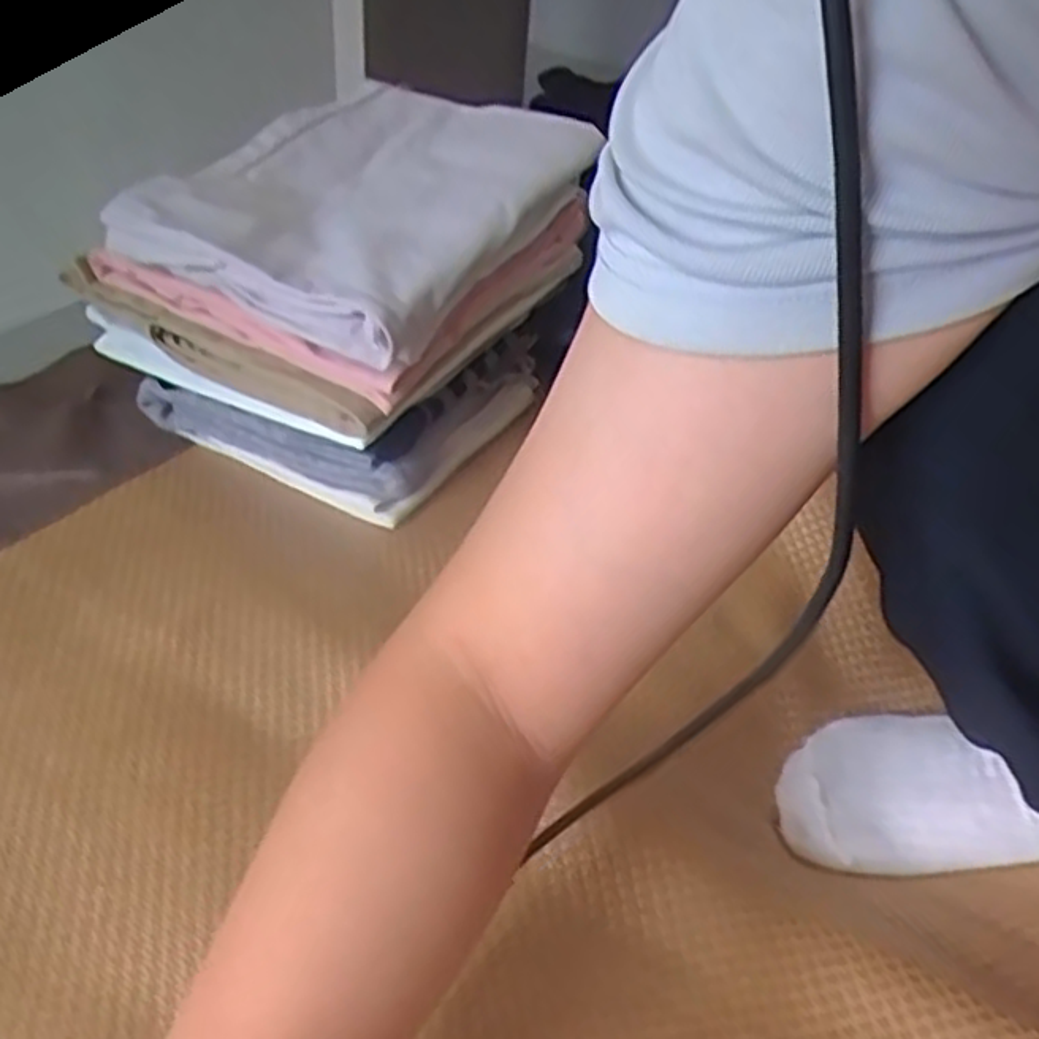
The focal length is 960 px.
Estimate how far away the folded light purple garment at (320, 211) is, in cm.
56.1
